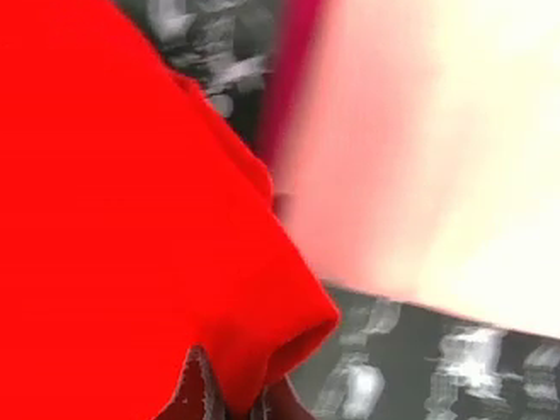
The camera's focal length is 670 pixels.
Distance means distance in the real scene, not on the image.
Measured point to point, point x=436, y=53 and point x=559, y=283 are eleven centimetres apart.
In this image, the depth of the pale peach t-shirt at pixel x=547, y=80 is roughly twenty-eight centimetres.
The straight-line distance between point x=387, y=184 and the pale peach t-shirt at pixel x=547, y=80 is eight centimetres.
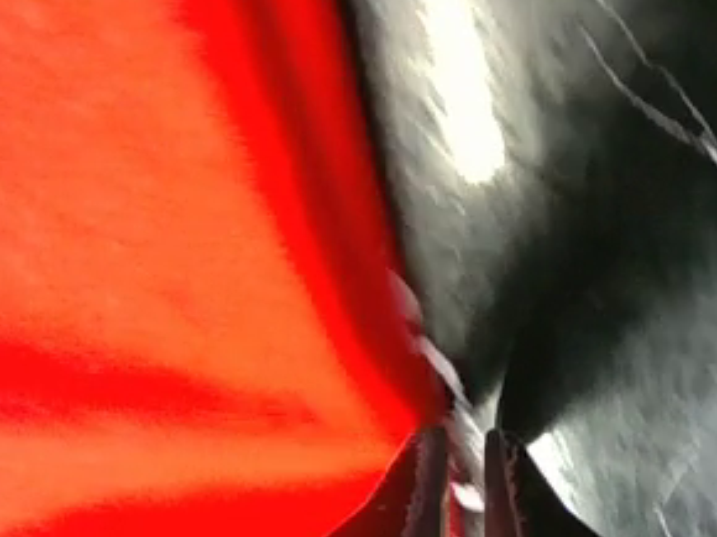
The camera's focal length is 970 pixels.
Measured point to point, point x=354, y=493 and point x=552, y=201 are seven centimetres apart.
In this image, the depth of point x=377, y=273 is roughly thirteen centimetres.
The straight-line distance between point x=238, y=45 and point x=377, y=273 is four centimetres.
